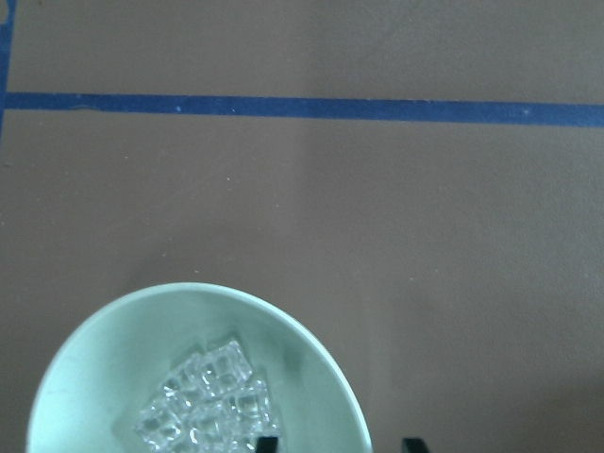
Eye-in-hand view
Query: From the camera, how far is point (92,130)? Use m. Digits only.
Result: 0.24
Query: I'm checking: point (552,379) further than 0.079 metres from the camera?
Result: Yes.
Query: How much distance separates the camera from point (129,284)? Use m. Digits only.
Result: 0.23
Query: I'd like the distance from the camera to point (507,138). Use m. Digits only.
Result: 0.20
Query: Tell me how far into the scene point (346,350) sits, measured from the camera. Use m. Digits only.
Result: 0.21
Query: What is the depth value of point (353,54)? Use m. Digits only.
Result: 0.21
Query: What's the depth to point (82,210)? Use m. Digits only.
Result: 0.23
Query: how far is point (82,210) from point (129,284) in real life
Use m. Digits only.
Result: 0.05
